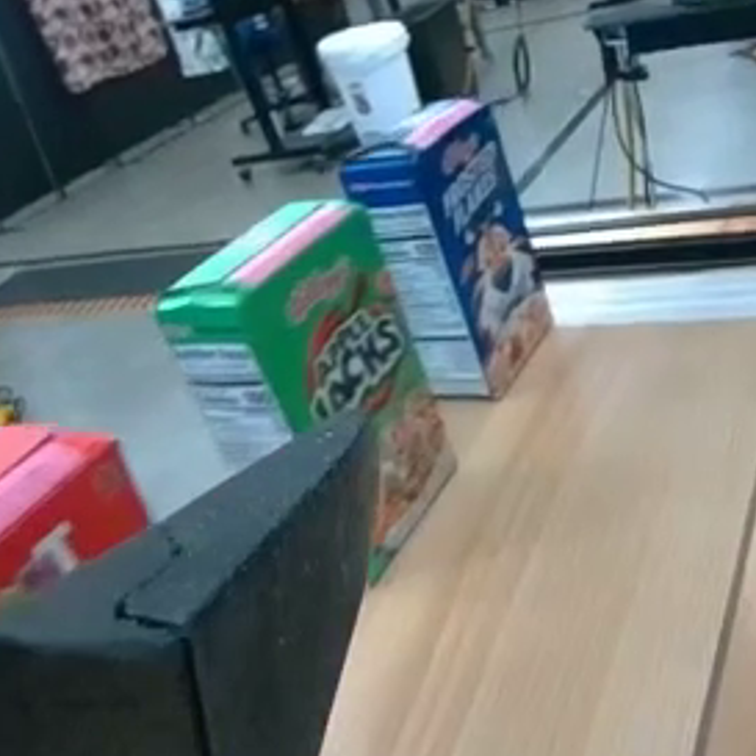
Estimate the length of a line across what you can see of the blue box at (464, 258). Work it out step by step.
Physical size ≈ 12.5 cm
Endpoints: (407, 127), (516, 375)
Size in pixels = √((516 − 407)² + (375 − 127)²) = 271 px
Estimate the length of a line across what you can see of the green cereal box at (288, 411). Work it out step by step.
Physical size ≈ 7.9 cm
Endpoints: (219, 445), (414, 351)
Size in pixels = √((414 − 219)² + (445 − 351)²) = 216 px
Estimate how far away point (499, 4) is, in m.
5.801
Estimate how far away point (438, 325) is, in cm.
39.8
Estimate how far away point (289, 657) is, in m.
0.077
